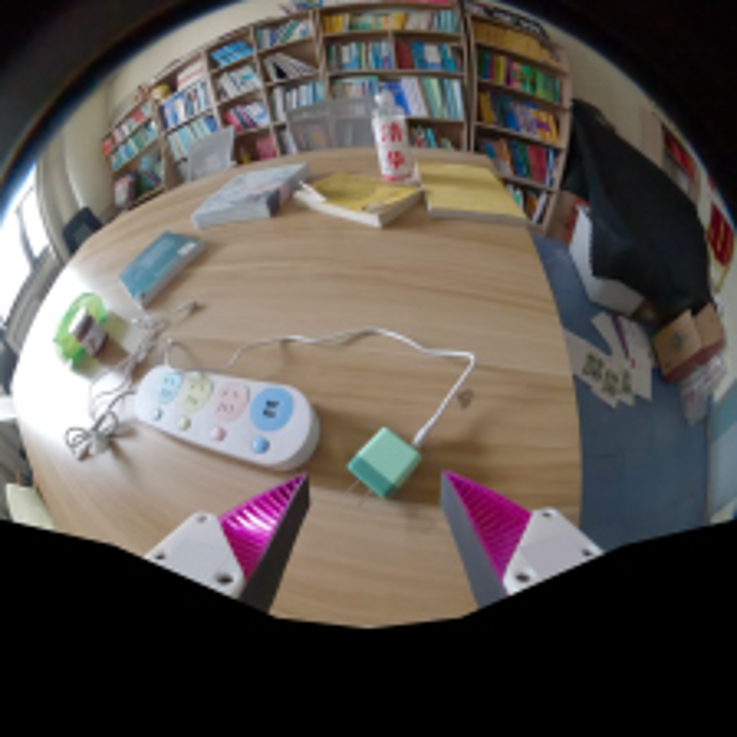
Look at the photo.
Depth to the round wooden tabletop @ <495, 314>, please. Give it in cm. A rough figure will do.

30 cm

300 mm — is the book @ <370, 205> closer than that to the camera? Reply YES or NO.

NO

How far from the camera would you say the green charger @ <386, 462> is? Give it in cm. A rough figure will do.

20 cm

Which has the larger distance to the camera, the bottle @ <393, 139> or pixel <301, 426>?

the bottle @ <393, 139>

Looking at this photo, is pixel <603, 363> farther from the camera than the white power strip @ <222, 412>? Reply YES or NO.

YES

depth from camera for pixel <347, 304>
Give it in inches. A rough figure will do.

13 in

